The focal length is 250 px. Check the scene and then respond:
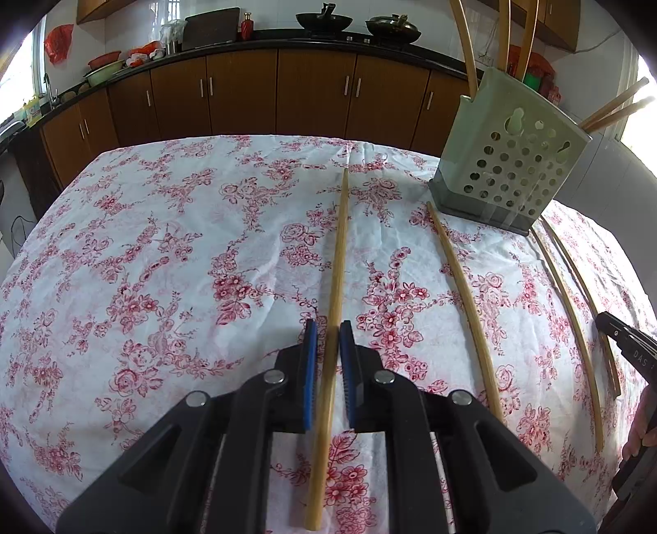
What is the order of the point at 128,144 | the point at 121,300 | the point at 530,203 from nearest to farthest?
the point at 121,300, the point at 530,203, the point at 128,144

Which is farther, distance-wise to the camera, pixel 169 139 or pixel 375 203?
pixel 169 139

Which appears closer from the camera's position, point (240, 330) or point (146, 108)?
point (240, 330)

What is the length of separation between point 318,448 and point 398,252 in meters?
0.137

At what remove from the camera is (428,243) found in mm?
187

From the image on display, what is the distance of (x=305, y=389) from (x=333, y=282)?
8.3 cm

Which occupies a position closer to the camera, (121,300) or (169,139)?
(121,300)

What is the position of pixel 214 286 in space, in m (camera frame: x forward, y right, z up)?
(0.142, -0.068, -0.011)

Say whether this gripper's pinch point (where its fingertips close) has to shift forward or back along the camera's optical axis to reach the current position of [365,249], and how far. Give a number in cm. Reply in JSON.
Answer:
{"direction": "forward", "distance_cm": 4.4}

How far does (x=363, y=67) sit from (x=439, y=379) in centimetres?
132.0

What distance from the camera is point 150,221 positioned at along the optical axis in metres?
0.171

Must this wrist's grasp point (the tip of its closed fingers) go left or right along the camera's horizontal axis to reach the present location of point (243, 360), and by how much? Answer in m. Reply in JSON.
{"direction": "left", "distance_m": 0.042}

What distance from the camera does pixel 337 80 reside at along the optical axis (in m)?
0.993

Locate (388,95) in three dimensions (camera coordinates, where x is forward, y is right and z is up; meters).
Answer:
(1.039, 0.314, 0.881)

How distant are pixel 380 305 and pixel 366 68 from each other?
1.277 m

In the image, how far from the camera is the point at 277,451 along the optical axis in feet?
0.297

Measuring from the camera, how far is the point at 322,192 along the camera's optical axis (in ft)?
0.695

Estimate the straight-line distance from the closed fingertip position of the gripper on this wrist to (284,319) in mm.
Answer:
24

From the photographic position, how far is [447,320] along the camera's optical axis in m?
0.144

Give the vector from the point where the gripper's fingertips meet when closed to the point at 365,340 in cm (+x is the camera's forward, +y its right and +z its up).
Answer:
(0.1, 2.1, -0.4)

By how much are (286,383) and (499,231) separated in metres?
0.248

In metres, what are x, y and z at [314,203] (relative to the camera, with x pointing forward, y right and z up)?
(0.201, -0.010, 0.052)

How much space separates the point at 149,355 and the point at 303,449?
0.311ft

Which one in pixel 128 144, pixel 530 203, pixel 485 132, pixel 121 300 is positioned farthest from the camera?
pixel 128 144

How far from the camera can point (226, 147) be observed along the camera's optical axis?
0.258 metres

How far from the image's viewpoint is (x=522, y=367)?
0.405 feet

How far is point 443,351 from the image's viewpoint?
0.130 m
